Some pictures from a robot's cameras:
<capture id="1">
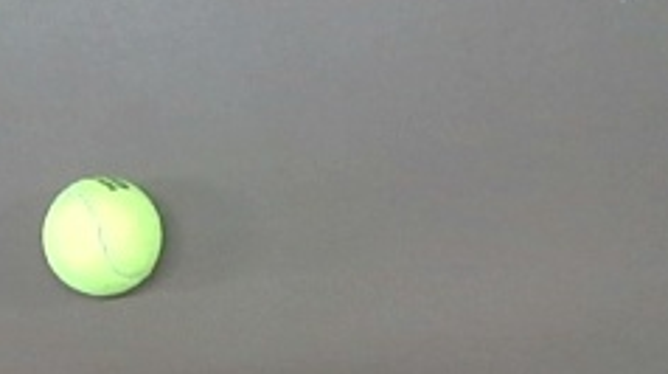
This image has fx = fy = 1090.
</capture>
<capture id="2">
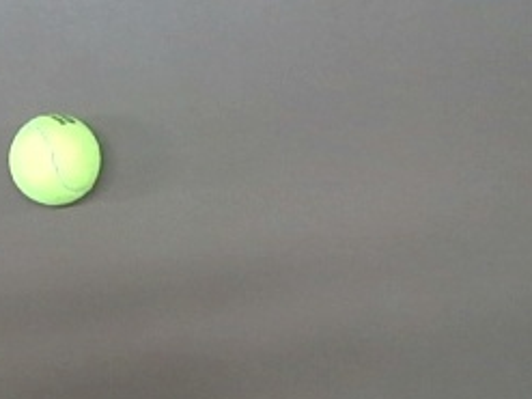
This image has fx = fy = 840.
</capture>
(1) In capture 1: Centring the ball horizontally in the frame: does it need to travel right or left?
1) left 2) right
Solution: 2)
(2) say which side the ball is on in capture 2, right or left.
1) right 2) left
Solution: 2)
